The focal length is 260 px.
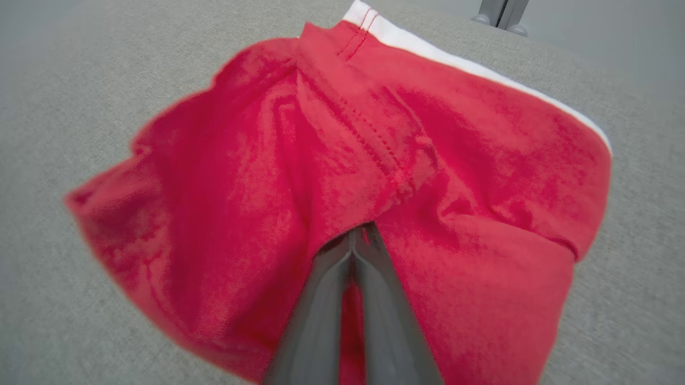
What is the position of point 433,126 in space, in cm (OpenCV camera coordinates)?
(4.2, -2.9, 12.0)

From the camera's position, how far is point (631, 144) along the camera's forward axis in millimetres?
157

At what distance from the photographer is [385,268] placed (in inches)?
2.85

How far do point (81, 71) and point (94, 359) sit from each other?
263 mm

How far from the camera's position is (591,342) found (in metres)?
0.107

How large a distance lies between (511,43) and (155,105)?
11.74 inches

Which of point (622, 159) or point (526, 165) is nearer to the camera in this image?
point (526, 165)

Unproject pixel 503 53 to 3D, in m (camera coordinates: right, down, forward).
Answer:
(0.133, -0.114, 0.214)

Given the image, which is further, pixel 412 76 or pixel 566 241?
pixel 412 76

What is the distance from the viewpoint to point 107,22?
29.1 cm

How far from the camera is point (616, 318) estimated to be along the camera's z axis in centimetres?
11.0

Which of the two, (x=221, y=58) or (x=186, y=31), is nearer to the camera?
(x=221, y=58)

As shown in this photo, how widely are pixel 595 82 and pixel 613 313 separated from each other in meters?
0.177

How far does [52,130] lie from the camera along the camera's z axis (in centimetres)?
20.6

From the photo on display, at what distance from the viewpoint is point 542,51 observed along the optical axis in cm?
22.0

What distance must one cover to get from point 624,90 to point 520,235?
0.640 ft

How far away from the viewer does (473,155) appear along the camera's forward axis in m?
0.116

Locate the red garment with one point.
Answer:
(299,160)
